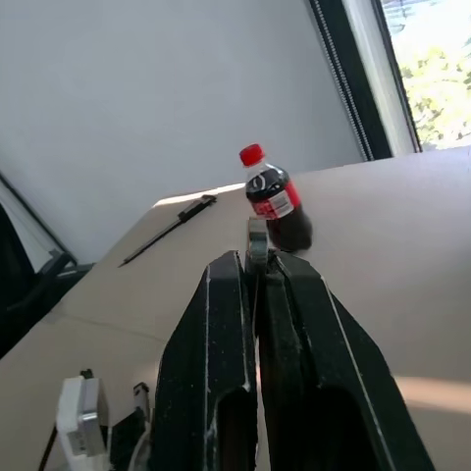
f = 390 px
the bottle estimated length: 14.2 cm.
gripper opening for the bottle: 5.5 cm.
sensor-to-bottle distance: 44.7 cm.
